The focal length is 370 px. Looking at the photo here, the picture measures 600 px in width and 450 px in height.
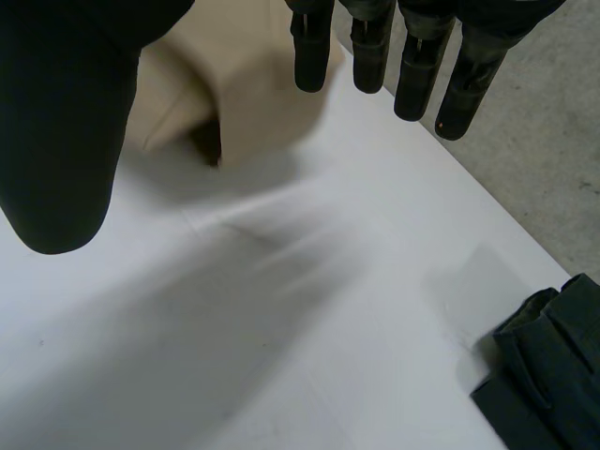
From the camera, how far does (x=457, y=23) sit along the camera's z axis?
0.592 meters

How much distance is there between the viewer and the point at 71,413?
0.490 feet

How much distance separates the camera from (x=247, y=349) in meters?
0.209

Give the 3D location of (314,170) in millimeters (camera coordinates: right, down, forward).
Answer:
(17, -51, 363)

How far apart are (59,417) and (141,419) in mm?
31

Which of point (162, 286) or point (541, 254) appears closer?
point (162, 286)

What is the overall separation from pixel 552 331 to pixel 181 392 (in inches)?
10.56

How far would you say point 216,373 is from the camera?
0.190m

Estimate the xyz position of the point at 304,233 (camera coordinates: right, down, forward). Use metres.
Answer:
(0.006, 0.009, 0.296)

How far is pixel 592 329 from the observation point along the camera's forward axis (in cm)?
31.2

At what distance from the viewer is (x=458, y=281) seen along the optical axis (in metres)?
0.377

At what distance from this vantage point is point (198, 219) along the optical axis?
24.8 centimetres

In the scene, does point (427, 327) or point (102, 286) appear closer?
point (102, 286)

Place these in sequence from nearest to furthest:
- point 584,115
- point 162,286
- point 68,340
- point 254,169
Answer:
point 68,340, point 162,286, point 254,169, point 584,115

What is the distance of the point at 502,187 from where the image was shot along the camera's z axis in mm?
619

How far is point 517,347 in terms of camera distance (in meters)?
0.271

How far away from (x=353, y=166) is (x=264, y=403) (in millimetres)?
279

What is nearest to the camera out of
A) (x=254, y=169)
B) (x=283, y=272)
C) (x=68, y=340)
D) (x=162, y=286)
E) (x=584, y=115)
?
(x=68, y=340)

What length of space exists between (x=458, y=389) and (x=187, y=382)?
0.208m

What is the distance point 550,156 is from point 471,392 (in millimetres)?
449

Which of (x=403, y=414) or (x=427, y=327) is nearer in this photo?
(x=403, y=414)

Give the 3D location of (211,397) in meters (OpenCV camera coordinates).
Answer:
(-0.042, 0.087, 0.182)

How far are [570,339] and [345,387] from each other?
192 millimetres
